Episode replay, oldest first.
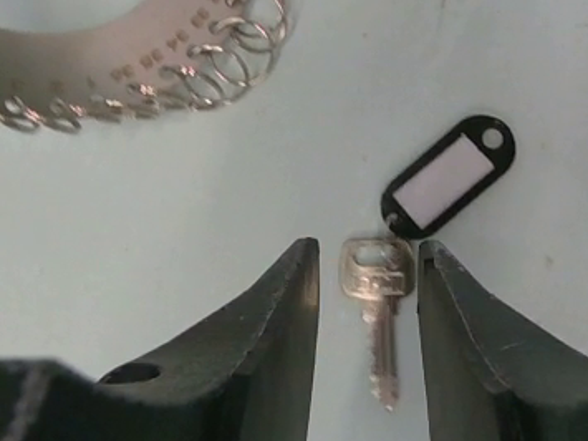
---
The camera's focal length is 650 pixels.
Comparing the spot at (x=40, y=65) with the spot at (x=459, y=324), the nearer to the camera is the spot at (x=459, y=324).
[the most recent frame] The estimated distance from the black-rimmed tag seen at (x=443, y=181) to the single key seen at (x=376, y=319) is 4.7 cm.
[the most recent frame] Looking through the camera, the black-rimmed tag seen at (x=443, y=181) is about 19.6 cm away.
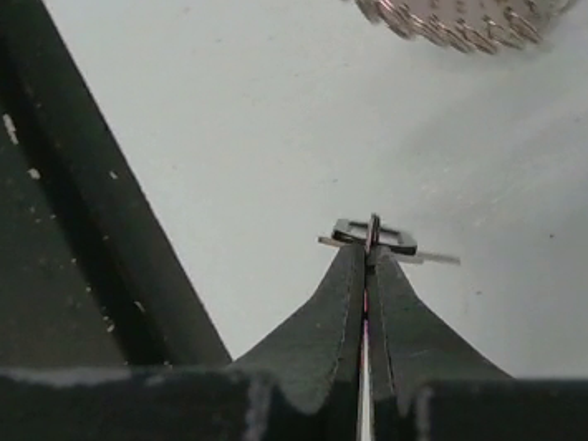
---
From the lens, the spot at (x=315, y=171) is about 25.6 cm away.
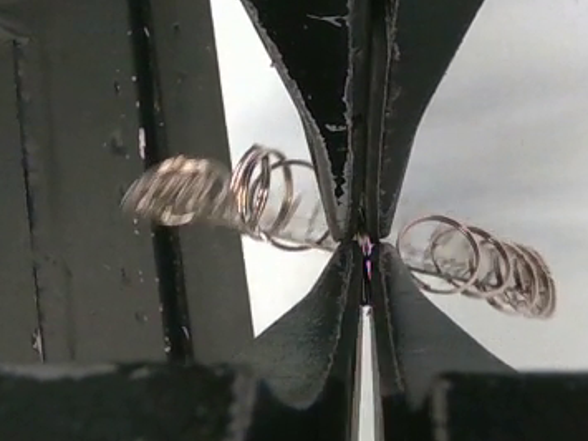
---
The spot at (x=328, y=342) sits 9.0 cm from the camera.
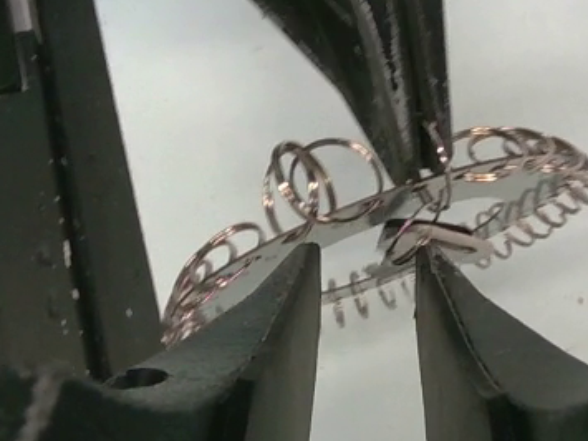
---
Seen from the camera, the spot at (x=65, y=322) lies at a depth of 37.8 cm.
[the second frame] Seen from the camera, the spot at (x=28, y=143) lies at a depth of 30.8 cm.
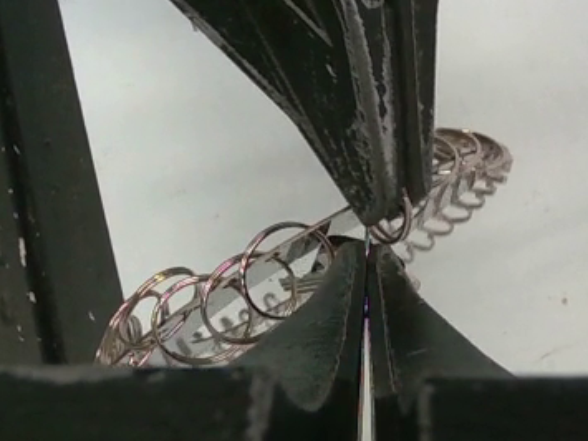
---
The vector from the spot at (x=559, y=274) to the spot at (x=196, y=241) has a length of 22.0 cm.
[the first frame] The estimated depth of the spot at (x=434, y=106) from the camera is 19.8 cm.
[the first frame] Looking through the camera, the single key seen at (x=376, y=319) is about 20.1 cm away.
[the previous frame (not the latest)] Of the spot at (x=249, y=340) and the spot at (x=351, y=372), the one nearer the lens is the spot at (x=249, y=340).
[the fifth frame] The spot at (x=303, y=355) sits 8.6 cm from the camera.
